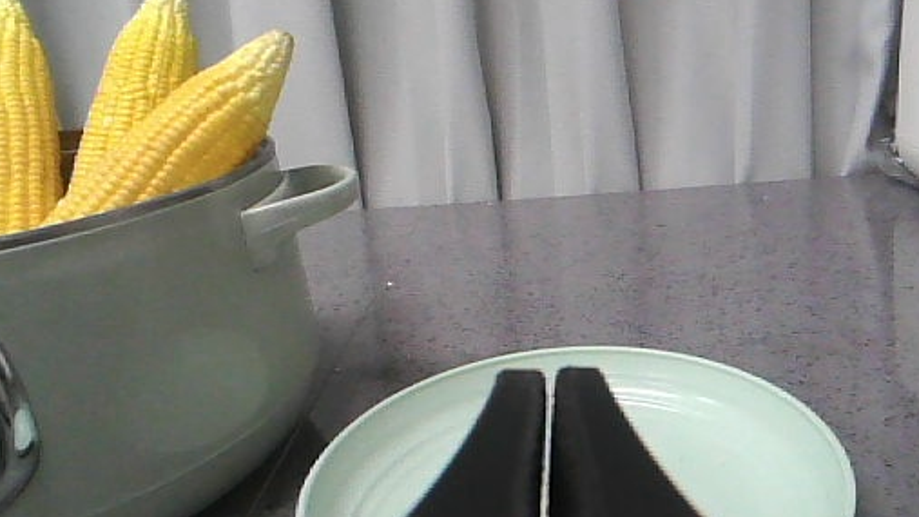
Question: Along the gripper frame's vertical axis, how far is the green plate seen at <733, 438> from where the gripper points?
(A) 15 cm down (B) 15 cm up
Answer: A

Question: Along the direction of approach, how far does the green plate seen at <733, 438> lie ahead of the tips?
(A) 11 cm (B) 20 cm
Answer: B

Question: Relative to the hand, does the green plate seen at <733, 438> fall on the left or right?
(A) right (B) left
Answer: A

